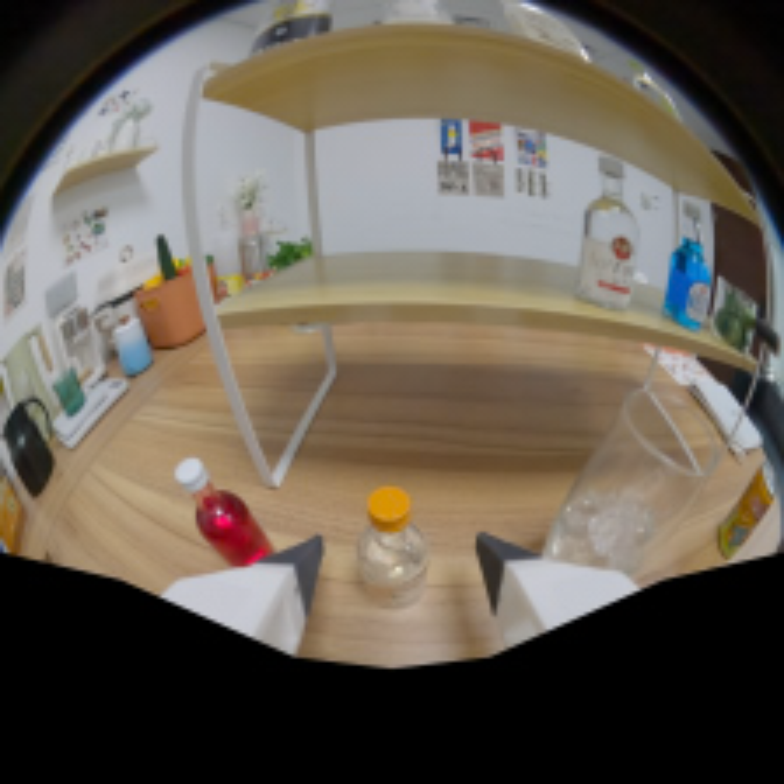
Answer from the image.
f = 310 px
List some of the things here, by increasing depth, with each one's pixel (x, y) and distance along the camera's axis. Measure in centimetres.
1. clear glass liquor bottle: [610, 236]; 11.8 cm
2. clear bottle with orange cap: [393, 558]; 12.6 cm
3. red bottle with white cap: [225, 519]; 14.5 cm
4. terracotta plant pot: [169, 313]; 49.5 cm
5. yellow package: [232, 285]; 57.9 cm
6. green potted plant: [288, 253]; 120.2 cm

